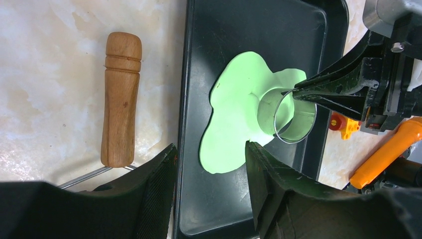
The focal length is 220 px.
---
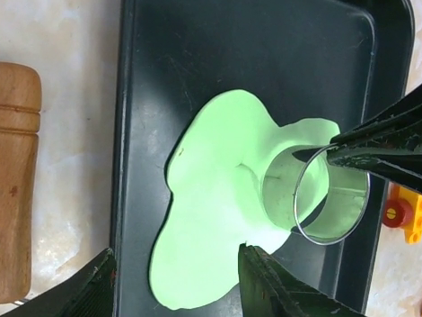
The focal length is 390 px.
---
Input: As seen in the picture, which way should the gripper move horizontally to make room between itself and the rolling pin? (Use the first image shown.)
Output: right
